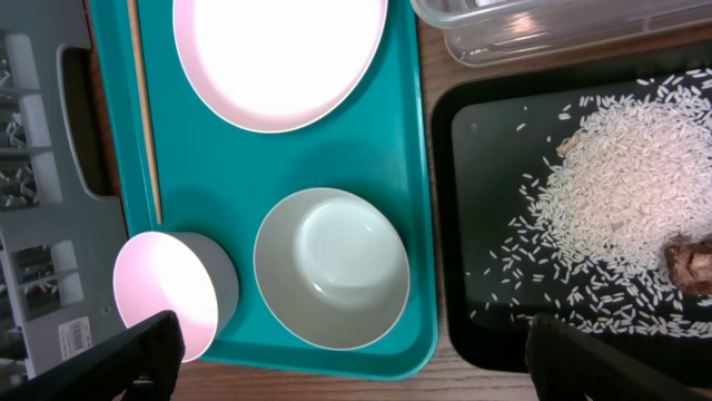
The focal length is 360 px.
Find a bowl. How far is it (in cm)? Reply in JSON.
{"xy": [174, 269], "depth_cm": 35.7}
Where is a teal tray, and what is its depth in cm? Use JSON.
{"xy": [230, 168], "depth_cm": 33.2}
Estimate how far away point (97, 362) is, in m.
0.066
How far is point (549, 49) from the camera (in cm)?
23.5
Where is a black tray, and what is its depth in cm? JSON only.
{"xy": [481, 111], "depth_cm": 25.4}
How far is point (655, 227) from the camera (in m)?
0.226
